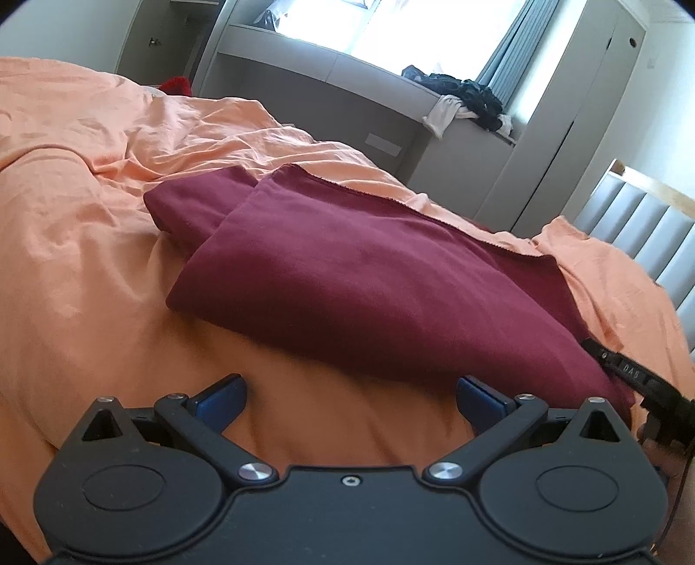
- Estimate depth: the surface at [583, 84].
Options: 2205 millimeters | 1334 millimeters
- 1334 millimeters
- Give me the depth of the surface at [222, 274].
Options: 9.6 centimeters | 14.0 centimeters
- 14.0 centimeters
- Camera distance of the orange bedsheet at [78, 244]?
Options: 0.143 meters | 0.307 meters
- 0.143 meters
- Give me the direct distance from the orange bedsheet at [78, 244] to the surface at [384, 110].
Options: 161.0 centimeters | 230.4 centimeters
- 230.4 centimeters
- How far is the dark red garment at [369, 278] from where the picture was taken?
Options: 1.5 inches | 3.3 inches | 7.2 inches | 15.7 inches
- 7.2 inches
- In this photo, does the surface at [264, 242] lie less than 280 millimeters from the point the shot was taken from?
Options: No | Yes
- Yes
